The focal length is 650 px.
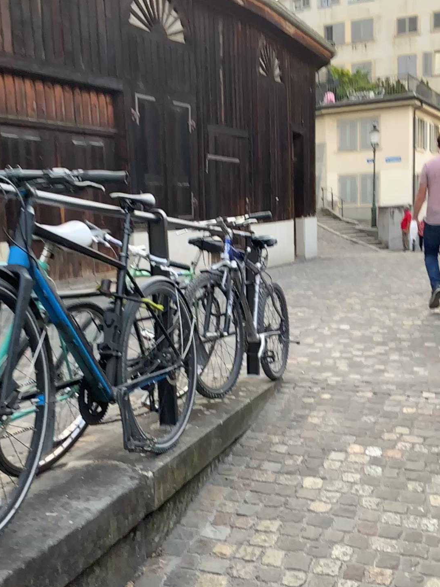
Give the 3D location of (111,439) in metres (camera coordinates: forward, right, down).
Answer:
(2.71, -0.45, 0.61)

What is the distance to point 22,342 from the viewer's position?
70.9 inches

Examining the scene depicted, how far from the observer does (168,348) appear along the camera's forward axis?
9.12 feet

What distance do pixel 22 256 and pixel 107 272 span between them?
0.61 m

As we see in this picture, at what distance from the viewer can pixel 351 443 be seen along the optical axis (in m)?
3.36

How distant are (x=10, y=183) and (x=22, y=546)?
3.22 feet

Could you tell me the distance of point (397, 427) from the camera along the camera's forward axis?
3.52 meters

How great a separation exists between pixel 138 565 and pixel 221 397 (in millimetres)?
1165

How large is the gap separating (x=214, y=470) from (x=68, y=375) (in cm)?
127

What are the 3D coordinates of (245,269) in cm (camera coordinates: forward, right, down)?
(406, 16, -15)

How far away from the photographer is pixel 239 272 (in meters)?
4.03

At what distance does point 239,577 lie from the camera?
2300 millimetres

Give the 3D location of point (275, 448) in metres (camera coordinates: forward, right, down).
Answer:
(3.34, 0.29, 0.81)

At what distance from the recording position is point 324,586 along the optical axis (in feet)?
7.27

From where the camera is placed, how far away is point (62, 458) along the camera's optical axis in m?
2.42

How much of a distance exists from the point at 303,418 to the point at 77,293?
1.84 m

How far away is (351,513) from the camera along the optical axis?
2677 millimetres
